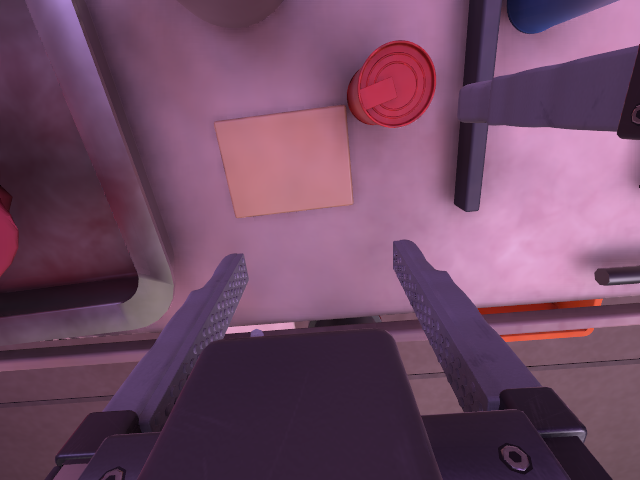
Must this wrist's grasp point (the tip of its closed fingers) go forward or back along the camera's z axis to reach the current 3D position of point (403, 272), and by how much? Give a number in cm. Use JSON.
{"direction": "back", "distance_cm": 2.3}

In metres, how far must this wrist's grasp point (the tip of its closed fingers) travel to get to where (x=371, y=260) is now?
0.198

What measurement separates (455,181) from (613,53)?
26.0 centimetres

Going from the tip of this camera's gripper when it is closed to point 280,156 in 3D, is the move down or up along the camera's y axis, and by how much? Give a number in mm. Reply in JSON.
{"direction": "up", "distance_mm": 95}

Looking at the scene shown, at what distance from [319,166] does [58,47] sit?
21.9cm

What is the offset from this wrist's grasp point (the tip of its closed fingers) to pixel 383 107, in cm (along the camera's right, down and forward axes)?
(4.5, -10.5, 4.7)

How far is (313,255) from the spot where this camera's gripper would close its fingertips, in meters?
0.185

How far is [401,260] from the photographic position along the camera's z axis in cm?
14.7

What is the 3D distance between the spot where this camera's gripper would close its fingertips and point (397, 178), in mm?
189

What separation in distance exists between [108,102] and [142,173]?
0.084m

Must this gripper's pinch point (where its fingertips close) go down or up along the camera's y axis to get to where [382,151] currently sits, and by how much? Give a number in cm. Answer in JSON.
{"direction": "up", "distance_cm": 10.2}

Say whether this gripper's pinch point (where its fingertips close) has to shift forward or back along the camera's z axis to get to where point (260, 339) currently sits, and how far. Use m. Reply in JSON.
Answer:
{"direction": "back", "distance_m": 0.119}

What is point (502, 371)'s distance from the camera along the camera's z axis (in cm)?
7.7

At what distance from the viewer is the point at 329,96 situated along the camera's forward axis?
0.291 meters

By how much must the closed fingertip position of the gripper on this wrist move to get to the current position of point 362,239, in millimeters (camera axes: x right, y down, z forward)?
(49, -12, 178)

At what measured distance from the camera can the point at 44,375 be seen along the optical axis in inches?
60.38

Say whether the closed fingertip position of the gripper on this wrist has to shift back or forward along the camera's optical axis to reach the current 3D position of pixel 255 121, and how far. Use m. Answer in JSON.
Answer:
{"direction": "forward", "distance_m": 0.125}

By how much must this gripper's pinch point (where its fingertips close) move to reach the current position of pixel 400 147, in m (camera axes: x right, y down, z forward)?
(0.082, -0.105, 0.140)

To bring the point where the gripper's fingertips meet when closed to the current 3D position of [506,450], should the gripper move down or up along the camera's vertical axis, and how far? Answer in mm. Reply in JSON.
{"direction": "down", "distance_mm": 23}

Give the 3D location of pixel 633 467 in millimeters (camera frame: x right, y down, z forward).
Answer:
(1871, 1358, 1814)
